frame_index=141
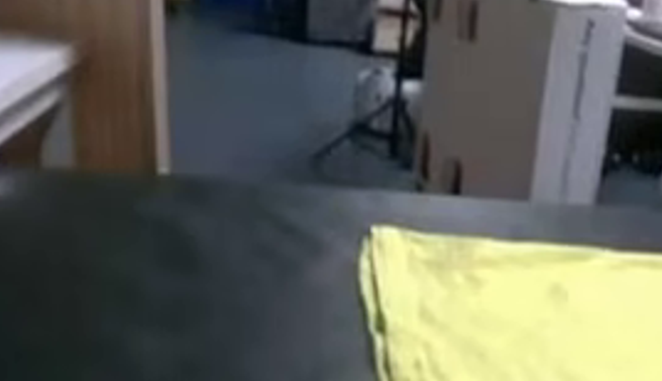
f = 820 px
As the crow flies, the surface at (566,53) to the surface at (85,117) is 680 millimetres.
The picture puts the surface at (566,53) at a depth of 1174 millimetres.
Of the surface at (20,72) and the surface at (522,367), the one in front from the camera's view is the surface at (522,367).
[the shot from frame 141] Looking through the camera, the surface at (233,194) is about 556 millimetres away.
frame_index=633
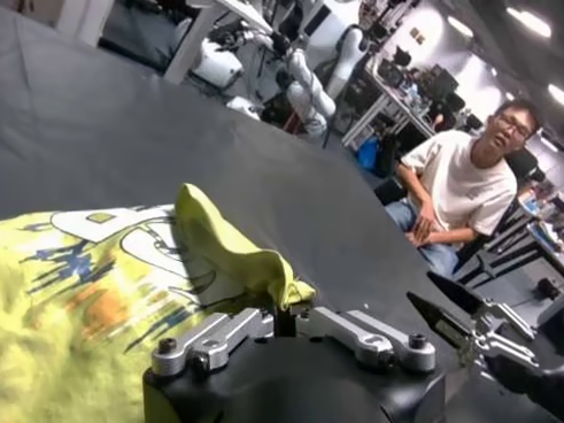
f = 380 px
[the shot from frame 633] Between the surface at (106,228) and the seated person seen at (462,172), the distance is 1566 millimetres.
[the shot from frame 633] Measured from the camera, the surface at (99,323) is 232 millimetres away.
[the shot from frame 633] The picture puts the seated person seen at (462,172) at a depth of 1578 millimetres.
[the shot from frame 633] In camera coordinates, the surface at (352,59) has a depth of 1919 millimetres.
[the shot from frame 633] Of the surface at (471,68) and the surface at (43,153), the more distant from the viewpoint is the surface at (471,68).
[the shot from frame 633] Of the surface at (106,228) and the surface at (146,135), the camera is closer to the surface at (106,228).
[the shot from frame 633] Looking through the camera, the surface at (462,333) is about 359 millimetres away.
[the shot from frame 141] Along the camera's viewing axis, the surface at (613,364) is 360 millimetres out.
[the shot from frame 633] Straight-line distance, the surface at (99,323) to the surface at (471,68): 5785 millimetres.
